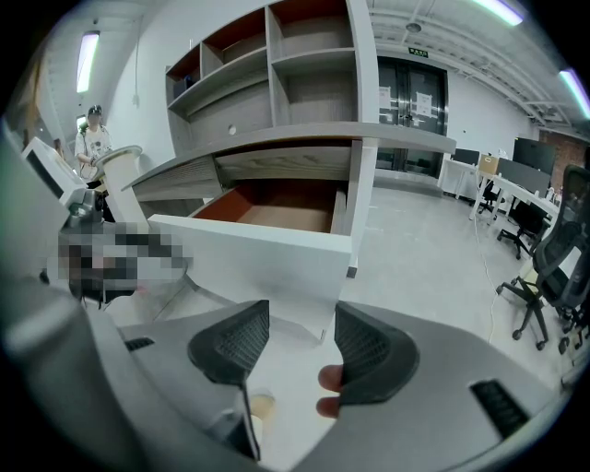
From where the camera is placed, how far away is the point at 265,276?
10.1cm

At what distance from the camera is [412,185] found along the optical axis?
227.1 centimetres

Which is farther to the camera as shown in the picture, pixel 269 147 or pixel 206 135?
pixel 206 135

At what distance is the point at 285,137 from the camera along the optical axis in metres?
0.105

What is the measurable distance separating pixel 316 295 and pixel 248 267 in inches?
2.19

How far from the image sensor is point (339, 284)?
0.088 m

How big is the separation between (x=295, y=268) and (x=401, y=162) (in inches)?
141.11

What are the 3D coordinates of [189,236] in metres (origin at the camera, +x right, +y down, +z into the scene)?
(-0.100, 0.001, 0.111)

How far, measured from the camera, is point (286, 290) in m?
0.102

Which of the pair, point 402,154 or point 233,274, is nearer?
point 233,274

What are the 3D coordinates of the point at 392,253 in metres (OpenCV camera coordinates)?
(0.734, 0.139, 0.952)

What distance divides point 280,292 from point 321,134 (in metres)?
0.129

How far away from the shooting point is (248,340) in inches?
2.92

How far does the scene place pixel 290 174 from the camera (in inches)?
7.34

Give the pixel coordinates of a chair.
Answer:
[553,267]

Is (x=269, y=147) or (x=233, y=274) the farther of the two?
(x=269, y=147)

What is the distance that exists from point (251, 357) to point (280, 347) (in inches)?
23.85

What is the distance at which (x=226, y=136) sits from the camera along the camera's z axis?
55.3 cm
